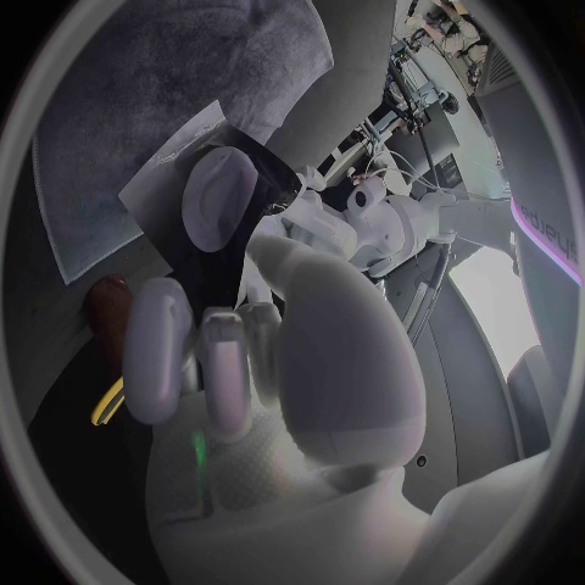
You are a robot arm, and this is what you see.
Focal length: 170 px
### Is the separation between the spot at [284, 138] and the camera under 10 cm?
No

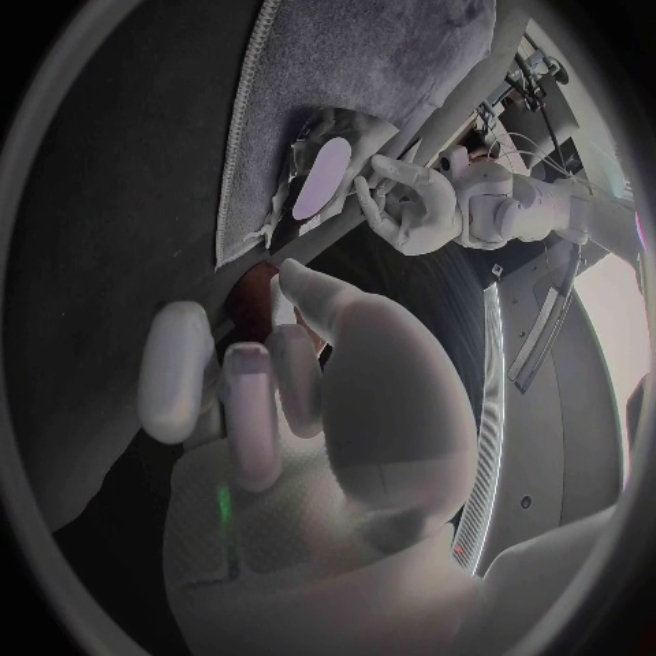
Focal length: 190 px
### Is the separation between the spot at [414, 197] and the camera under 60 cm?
Yes

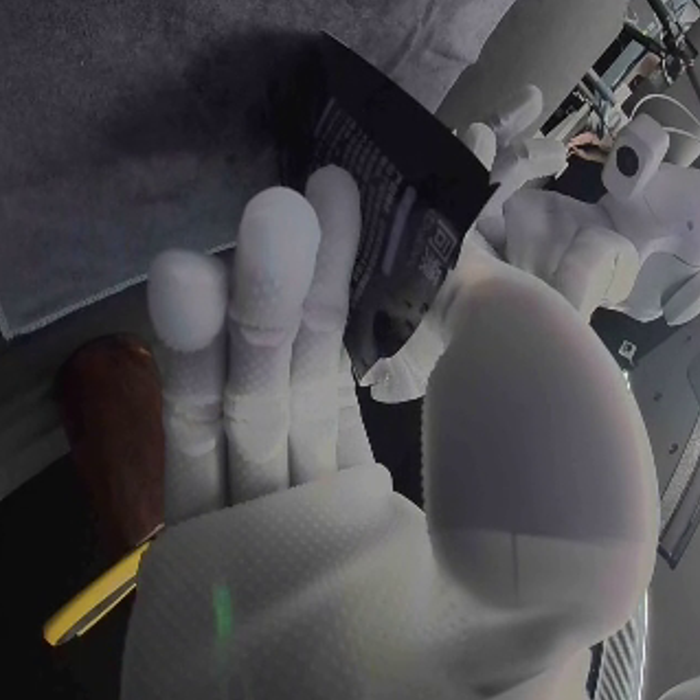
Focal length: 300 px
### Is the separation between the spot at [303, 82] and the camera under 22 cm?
Yes

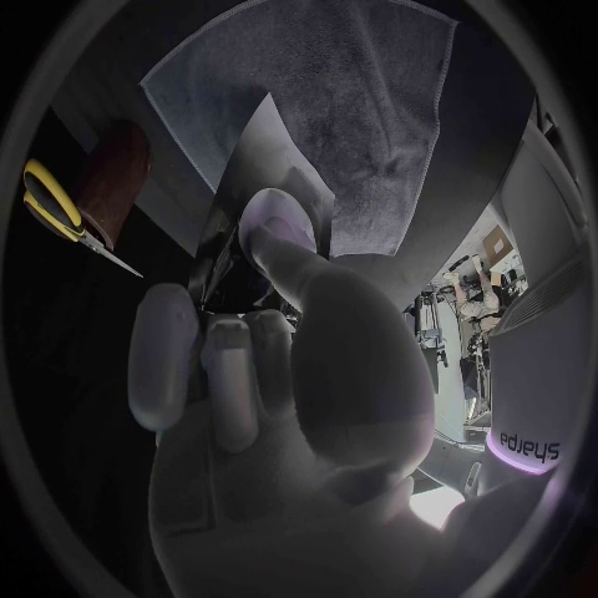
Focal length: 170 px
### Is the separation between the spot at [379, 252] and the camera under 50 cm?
Yes

